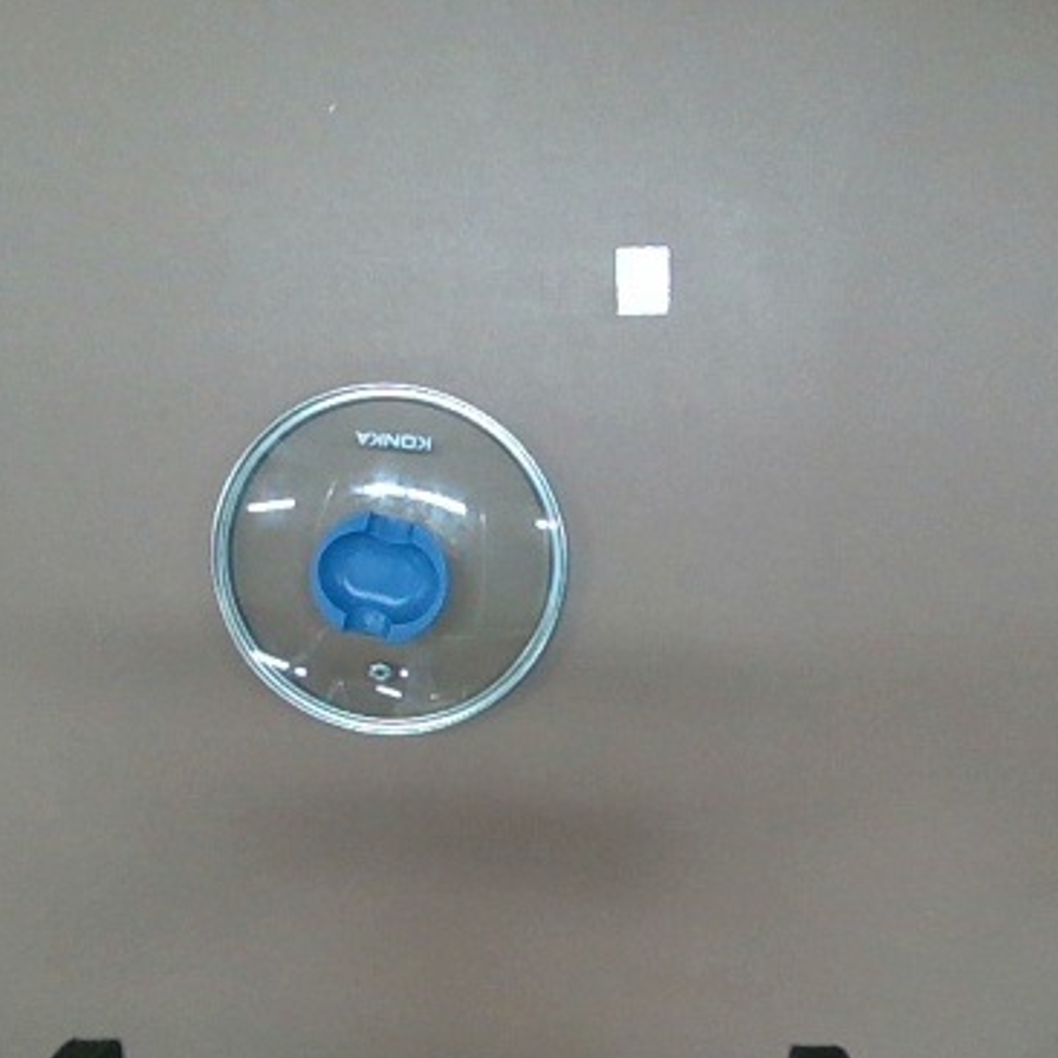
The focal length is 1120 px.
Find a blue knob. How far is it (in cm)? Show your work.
Location: (380, 565)
Endpoints: (312, 558), (446, 594)
Span in pixels = √((446 - 312)² + (594 - 558)²) = 139 px
True span ≈ 6.3 cm
Depth = focal length × true span / span in pixels = 1120 × 6.3 / 139 = 50.8 cm
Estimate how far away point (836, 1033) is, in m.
0.607
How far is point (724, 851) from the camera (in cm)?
58.5
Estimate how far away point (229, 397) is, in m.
0.533
